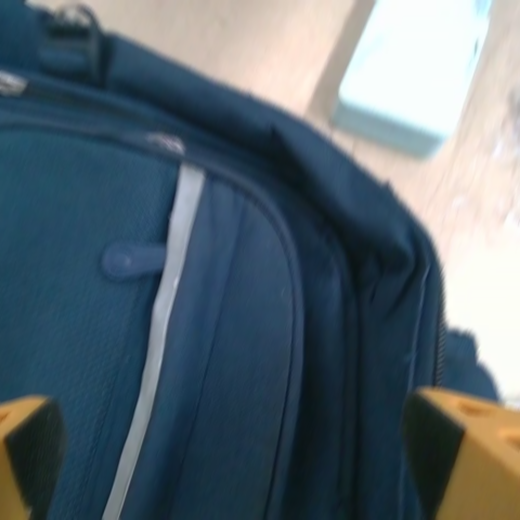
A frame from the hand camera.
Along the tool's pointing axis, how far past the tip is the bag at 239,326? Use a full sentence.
Measured along the approach axis, the fingertips are short of the bag at 239,326 by 2.1 inches.
